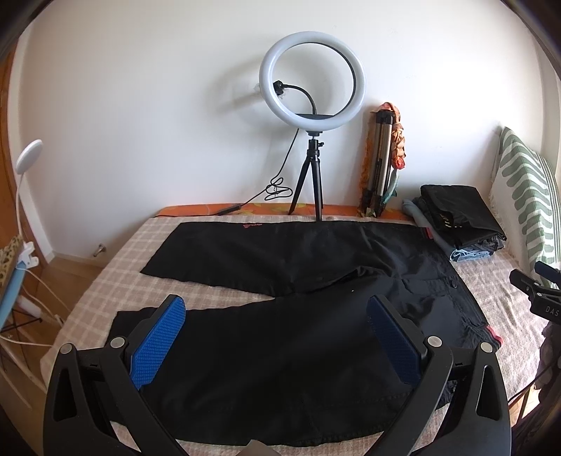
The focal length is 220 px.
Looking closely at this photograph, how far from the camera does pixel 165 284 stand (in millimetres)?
351

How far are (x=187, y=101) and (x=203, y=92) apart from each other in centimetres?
5.5

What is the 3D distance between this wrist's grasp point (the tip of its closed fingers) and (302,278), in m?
0.23

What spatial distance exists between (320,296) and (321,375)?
12.4 cm

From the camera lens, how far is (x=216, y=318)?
0.952 feet

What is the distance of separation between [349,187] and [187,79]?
57.1 centimetres

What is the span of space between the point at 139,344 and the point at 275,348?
215 millimetres

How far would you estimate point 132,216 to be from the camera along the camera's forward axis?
703 millimetres

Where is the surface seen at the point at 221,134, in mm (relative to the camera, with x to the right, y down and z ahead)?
(-154, -272, 543)

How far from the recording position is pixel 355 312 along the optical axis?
0.904ft

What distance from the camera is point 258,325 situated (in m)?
0.28

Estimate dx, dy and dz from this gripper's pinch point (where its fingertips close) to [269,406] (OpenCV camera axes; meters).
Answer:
(-0.008, 0.153, 0.046)

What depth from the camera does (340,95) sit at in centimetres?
46.6

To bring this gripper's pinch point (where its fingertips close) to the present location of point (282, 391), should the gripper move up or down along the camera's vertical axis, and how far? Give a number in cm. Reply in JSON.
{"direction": "down", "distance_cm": 14.3}

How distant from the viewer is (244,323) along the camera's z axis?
28.2cm

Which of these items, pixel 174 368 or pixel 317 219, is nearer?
pixel 174 368

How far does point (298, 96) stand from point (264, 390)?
0.60 metres

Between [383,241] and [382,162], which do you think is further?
[382,162]

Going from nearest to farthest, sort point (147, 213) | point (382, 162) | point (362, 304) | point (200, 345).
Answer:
point (200, 345) → point (362, 304) → point (382, 162) → point (147, 213)

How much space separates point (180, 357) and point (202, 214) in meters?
0.44

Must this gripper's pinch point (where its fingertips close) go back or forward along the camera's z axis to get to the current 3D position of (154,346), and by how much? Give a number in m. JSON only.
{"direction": "back", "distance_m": 0.060}

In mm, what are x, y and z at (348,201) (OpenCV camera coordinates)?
(218, -93, 629)

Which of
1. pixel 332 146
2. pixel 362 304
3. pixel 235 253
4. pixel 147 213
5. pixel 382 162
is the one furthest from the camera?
pixel 147 213

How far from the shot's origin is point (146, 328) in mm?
73

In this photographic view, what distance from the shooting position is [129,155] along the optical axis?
1.880 ft

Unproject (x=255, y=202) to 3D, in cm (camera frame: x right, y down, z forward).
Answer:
(-6.5, -8.8, 64.7)
